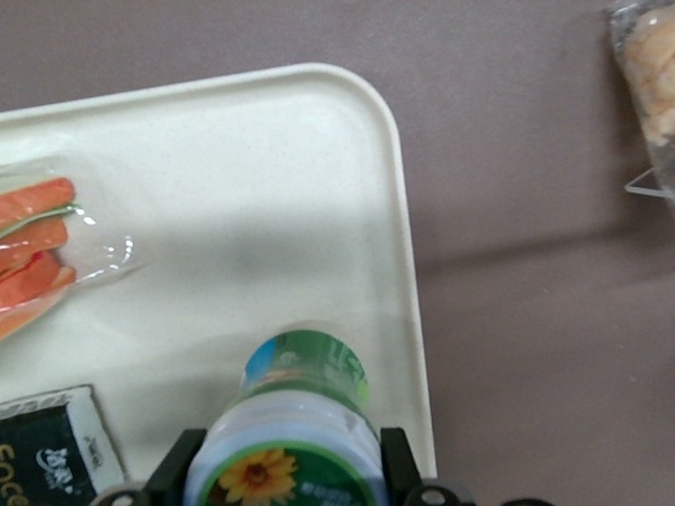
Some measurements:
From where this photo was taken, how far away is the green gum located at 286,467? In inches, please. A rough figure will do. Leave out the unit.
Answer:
5
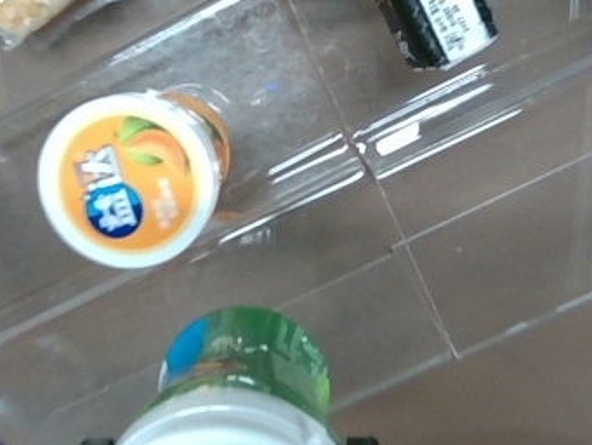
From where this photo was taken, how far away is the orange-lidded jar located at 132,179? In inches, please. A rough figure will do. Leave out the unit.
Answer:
8
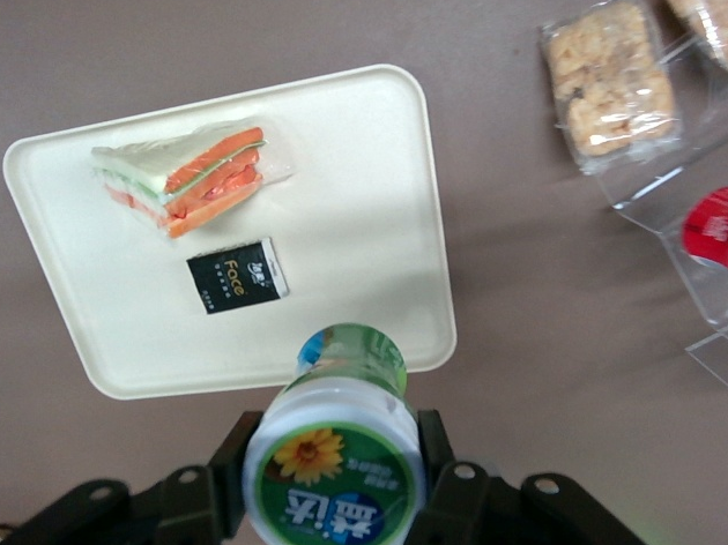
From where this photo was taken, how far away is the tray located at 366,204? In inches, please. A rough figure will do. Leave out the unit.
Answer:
15
